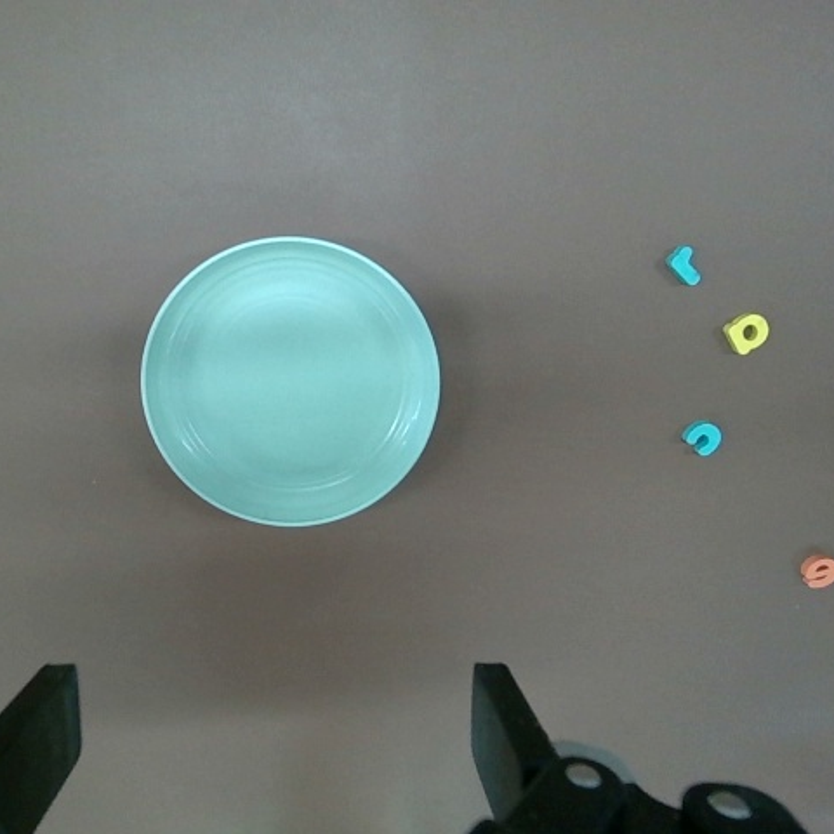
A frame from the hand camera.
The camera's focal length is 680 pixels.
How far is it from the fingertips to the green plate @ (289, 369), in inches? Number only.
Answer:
12.3
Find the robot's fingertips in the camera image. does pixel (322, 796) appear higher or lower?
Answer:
lower
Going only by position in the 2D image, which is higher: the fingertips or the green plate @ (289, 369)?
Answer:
the green plate @ (289, 369)
